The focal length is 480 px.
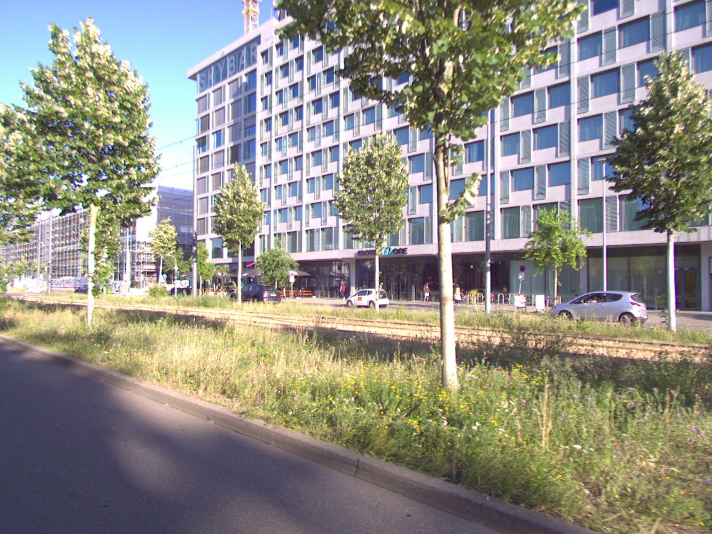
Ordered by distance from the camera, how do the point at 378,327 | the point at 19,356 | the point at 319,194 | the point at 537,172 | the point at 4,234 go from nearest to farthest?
the point at 19,356
the point at 378,327
the point at 4,234
the point at 537,172
the point at 319,194

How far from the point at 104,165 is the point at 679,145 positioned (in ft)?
49.4

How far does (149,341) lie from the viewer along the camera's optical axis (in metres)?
9.31

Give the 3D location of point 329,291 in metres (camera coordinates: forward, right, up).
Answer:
(54.09, -3.07, -2.69)

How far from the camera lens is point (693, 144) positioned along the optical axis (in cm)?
1264

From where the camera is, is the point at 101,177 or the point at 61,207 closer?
the point at 61,207

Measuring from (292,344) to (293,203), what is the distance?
47521mm

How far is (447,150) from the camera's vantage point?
4981 mm

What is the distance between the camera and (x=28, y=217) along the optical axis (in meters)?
19.4

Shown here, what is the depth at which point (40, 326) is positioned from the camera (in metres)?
12.2

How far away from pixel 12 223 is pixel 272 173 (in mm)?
40917

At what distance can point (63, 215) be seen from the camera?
463 inches

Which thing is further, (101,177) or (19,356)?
(101,177)

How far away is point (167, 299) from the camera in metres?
29.2

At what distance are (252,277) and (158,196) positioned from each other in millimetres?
43324

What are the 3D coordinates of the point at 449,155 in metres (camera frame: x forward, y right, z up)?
(4.93, 0.94, 1.09)

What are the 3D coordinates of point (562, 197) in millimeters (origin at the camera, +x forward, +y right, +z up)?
(35407, 14753, 4853)

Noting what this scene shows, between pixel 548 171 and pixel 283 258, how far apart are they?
80.5ft

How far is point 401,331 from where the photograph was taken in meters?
13.3

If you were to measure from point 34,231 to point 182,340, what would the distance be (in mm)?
14323

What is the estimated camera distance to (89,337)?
1045cm

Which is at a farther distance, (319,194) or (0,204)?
(319,194)

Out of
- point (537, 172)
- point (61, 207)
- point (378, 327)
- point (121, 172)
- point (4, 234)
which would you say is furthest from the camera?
point (537, 172)
